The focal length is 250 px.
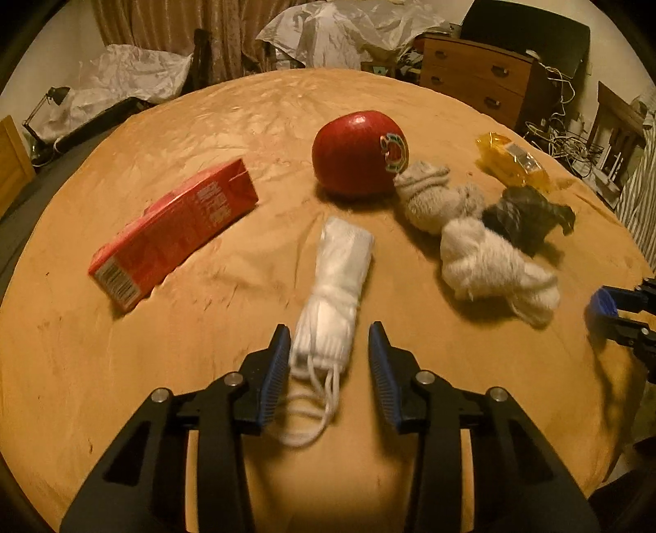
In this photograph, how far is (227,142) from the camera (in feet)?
1.015

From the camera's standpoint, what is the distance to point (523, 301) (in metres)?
0.121

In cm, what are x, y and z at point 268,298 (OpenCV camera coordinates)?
(-3.7, 1.6, 14.2)

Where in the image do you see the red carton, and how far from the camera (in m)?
(172, 232), 0.147 m

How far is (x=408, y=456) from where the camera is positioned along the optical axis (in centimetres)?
9.0

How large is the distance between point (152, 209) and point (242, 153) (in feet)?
0.567

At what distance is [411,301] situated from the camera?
141mm

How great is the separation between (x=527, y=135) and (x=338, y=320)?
4.051 feet

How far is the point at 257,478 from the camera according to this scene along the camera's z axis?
83mm

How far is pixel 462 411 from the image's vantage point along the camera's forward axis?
0.209ft

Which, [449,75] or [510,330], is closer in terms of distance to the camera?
[510,330]

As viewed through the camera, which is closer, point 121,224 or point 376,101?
point 121,224

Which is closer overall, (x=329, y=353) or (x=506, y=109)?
(x=329, y=353)

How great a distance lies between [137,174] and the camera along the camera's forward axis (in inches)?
10.81

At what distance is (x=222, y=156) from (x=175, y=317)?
0.769 ft

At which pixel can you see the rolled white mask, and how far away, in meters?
(334, 301), 0.120 meters

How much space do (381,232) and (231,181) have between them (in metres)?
0.117

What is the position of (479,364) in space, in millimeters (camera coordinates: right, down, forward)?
(83, 53, 116)

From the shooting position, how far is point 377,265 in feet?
0.516
